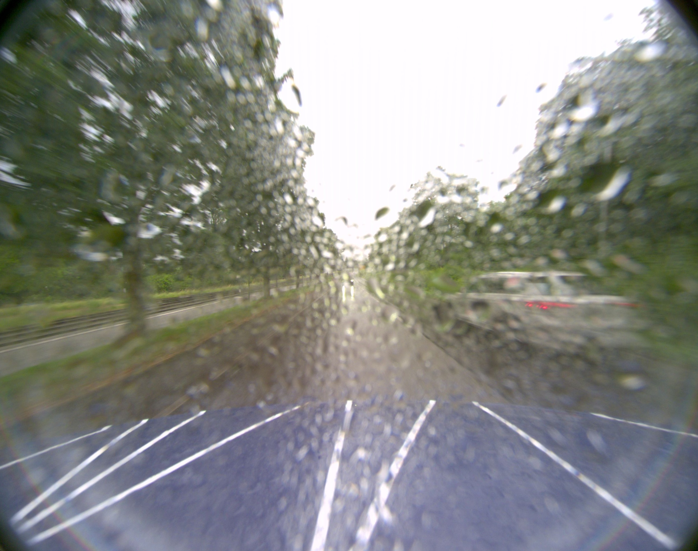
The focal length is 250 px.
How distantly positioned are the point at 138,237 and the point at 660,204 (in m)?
27.0

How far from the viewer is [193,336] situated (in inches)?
241

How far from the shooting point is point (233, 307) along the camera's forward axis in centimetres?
2144

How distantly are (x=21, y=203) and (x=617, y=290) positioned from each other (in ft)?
21.5

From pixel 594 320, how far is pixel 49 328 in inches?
1055

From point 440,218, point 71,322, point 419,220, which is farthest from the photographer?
point 440,218

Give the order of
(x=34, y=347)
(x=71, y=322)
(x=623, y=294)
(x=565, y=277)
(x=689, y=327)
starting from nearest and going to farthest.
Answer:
(x=689, y=327)
(x=623, y=294)
(x=565, y=277)
(x=34, y=347)
(x=71, y=322)

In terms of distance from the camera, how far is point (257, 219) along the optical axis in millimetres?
9988

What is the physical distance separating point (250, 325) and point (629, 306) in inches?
334

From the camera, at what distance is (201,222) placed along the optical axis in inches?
313

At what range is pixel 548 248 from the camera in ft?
58.9

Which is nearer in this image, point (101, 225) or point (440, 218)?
point (101, 225)

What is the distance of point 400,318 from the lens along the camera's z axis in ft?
30.5

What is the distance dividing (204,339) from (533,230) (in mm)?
26004

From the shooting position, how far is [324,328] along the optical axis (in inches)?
310

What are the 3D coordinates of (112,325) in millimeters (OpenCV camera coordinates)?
(-14763, 2899, 15195)

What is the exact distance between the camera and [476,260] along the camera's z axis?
24470 millimetres

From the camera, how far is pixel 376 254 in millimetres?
79334

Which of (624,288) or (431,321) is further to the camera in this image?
(431,321)

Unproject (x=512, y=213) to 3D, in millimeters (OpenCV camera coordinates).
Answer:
(14063, -5622, 21230)

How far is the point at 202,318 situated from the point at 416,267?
42173 mm

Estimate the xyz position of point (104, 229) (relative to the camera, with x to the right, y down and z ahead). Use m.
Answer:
(-5.54, -1.09, 5.51)

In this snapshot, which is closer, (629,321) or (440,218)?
(629,321)
